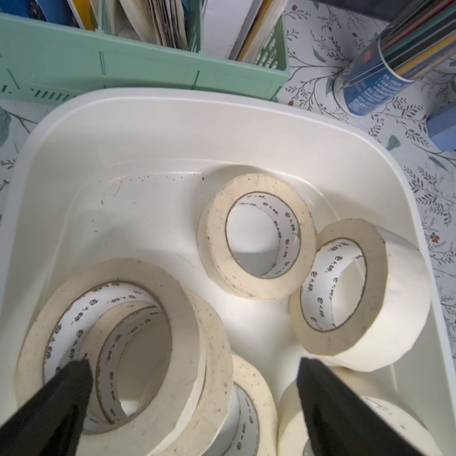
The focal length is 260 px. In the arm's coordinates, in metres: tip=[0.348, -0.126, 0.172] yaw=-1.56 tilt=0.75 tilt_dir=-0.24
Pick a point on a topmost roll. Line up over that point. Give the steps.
Topmost roll: at (187, 327)
Where the gripper would land: (167, 345)
Error right in the picture ~ 0.012 m
Error up in the picture ~ 0.009 m
Picture right, in the arm's axes = (cos(yaw), sin(yaw)) = (cos(-1.56), sin(-1.56)) = (0.011, -1.000)
Picture up, in the arm's axes = (-sin(yaw), cos(yaw)) = (1.000, 0.011)
Move = error right * picture right + error up * picture up = 0.012 * (0.011, -1.000) + 0.009 * (1.000, 0.011) = (0.009, -0.012) m
Goal = tip + move = (0.348, -0.126) + (0.009, -0.012) = (0.357, -0.138) m
Distance to move = sqrt(0.009**2 + (-0.012)**2) = 0.015 m
Already lined up (within 0.02 m)? 0.015 < 0.02, so yes
